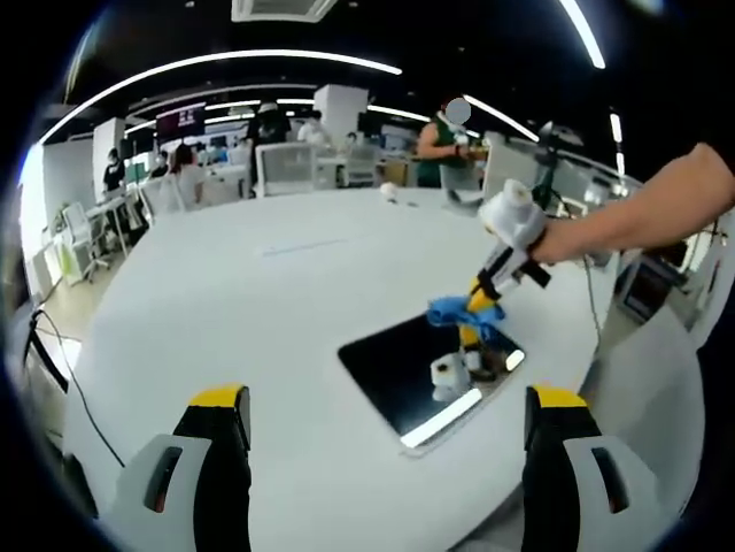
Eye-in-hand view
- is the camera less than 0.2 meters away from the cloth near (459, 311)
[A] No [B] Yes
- A
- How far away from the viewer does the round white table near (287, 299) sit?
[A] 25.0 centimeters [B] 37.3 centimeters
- B
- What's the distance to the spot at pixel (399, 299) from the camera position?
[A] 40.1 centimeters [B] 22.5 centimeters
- A
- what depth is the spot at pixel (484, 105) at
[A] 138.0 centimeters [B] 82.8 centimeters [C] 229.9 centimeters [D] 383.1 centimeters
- D
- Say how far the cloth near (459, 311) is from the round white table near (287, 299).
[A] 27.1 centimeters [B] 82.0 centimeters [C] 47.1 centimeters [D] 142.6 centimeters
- A
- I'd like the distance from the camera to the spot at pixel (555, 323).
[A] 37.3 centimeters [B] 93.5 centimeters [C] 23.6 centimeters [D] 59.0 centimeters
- A
